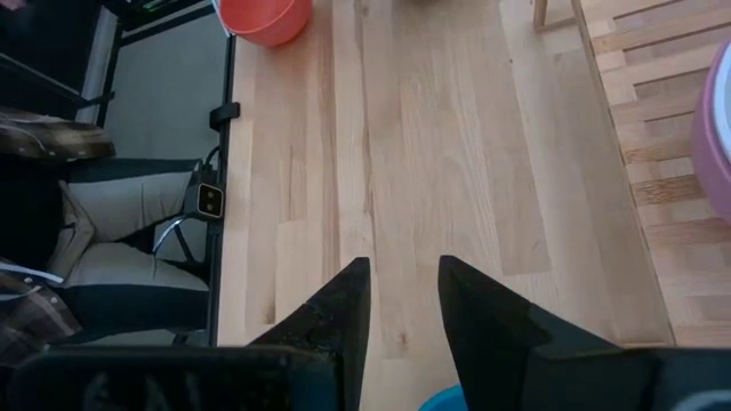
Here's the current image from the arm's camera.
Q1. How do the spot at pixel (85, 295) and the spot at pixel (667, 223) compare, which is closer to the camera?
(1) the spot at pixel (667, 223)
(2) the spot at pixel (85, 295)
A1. (1) the spot at pixel (667, 223)

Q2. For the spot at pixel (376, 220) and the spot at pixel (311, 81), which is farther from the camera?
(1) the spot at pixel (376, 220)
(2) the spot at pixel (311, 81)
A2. (2) the spot at pixel (311, 81)

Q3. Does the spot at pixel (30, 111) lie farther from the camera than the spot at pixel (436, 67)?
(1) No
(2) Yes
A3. (2) Yes

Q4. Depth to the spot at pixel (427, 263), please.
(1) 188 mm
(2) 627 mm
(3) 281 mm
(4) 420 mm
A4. (4) 420 mm

